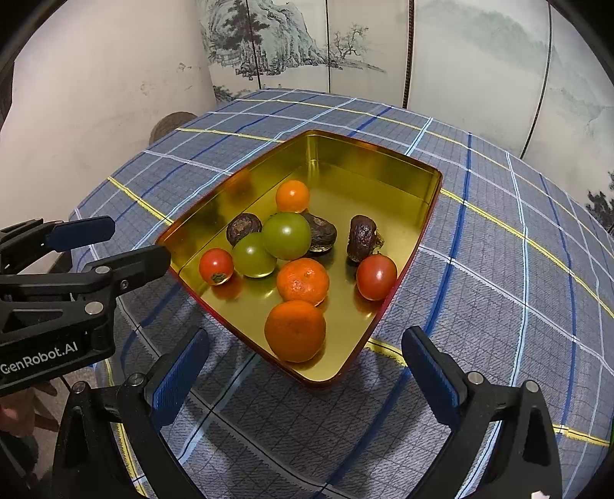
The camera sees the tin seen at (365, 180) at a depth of 27.2 cm.
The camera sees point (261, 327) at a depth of 17.4 cm.
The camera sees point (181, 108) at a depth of 128.6 cm.
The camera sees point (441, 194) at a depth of 25.7 cm.
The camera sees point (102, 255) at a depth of 23.4 cm.
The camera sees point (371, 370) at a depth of 14.9 cm.
